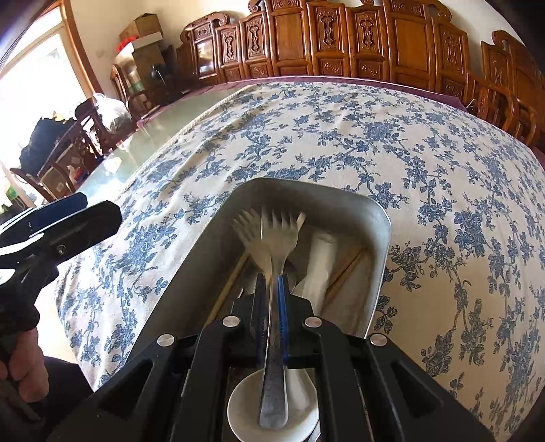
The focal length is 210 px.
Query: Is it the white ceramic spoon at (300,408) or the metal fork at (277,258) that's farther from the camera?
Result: The metal fork
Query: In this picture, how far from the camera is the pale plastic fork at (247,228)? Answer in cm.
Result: 16.3 cm
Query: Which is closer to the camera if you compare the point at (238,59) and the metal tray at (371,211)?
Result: The metal tray at (371,211)
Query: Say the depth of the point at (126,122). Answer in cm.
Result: 123.9 cm
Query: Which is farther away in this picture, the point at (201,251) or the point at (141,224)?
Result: The point at (141,224)
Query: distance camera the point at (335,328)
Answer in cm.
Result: 7.5 cm
